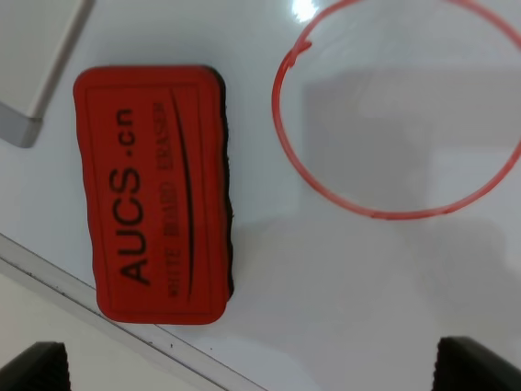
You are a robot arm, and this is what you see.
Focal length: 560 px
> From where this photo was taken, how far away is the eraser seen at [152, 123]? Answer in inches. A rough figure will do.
approx. 8 inches
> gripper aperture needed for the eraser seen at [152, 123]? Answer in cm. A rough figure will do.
approx. 6 centimeters
